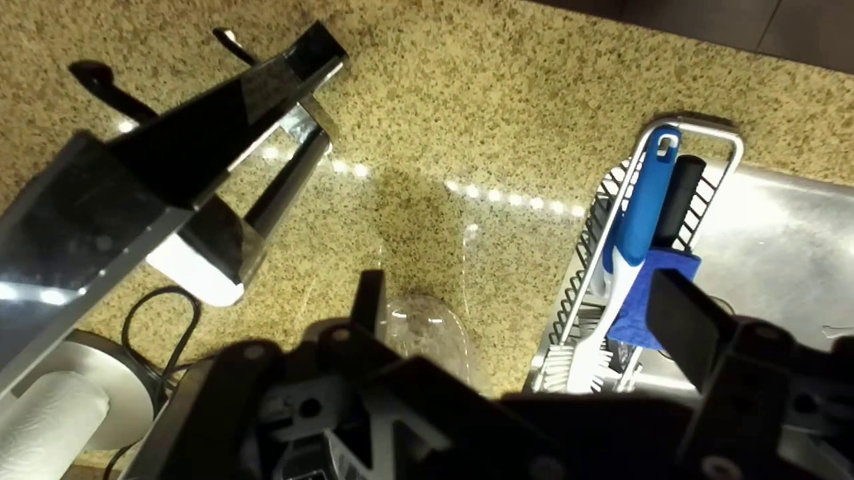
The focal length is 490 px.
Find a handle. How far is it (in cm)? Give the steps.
Location: (632, 241)
Edge pixels: (625, 261), (670, 126)
Size in pixels = sqrt((670 - 625)**2 + (261 - 126)**2) = 142 px
True size ~ 12.0 cm
Depth = focal length * true size / size in pixels = 490 * 12.0 / 142 = 41.4 cm
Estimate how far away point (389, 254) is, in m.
0.48
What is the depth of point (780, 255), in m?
0.48
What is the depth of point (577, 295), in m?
0.50
